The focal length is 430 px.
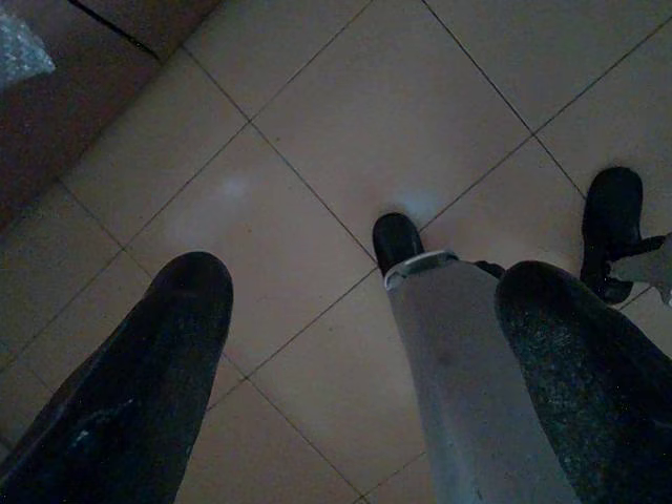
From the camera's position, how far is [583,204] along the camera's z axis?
0.620 meters

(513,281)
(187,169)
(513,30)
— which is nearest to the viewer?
(513,281)

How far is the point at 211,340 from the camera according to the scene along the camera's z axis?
0.279 feet

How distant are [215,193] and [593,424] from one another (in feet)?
2.106

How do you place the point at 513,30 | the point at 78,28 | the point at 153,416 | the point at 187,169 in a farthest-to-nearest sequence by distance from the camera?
the point at 187,169 > the point at 513,30 > the point at 78,28 > the point at 153,416

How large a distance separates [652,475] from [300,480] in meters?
0.787

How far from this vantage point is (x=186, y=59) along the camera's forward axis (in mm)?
609

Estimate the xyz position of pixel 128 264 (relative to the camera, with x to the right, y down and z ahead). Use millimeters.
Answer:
(-344, 19, 685)

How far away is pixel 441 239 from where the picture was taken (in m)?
0.650

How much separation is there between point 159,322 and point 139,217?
66.6 cm

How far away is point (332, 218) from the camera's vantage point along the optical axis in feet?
2.132

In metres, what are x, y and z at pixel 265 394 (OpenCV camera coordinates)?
(-0.126, 0.240, 0.714)

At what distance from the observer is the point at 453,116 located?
1.973 feet

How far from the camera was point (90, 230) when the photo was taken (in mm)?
676

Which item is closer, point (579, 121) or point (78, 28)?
point (78, 28)

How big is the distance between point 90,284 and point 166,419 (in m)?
0.742

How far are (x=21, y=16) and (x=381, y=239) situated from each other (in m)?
0.471

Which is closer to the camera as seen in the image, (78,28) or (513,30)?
(78,28)

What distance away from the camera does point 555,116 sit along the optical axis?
0.597 m

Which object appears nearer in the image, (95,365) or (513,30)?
(95,365)

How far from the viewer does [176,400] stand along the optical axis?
2.73 inches

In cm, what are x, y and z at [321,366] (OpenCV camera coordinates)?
(-3.0, 18.9, 69.6)

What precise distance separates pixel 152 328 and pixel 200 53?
2.096 feet
